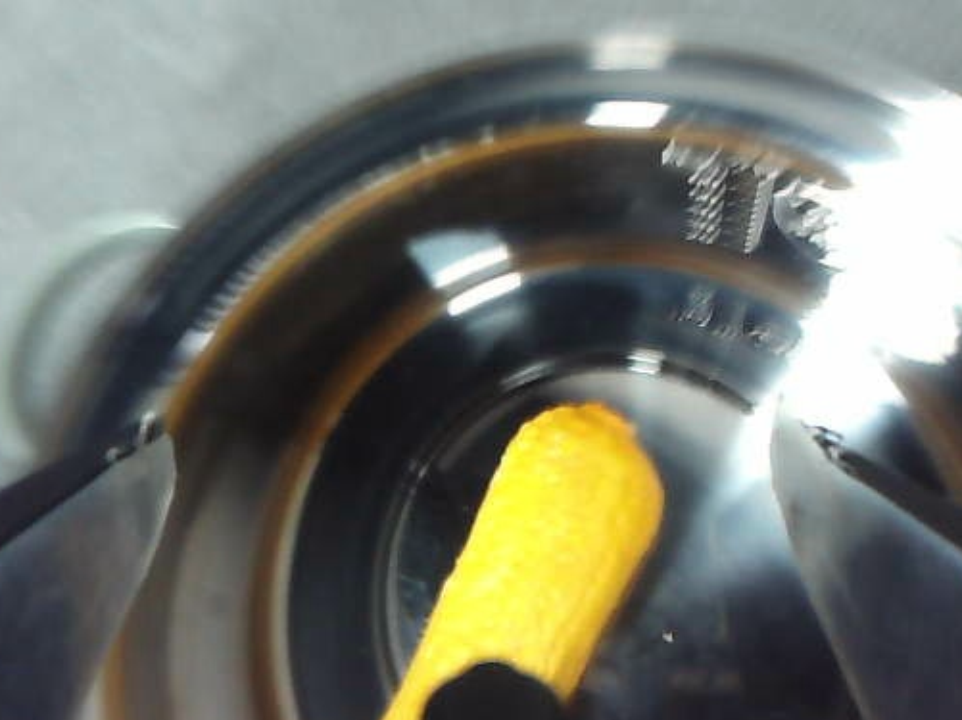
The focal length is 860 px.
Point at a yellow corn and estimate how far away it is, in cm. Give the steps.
Pixel: (571, 509)
Edge pixels: (459, 556), (605, 625)
Size in pixels = √((605 - 459)² + (625 - 556)²) = 161 px
Physical size ≈ 3.7 cm
Depth = focal length × physical size / size in pixels = 860 × 3.7 / 161 = 19.8 cm
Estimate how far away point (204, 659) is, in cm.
20.6
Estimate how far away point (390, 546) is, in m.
0.249
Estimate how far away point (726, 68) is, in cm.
18.2
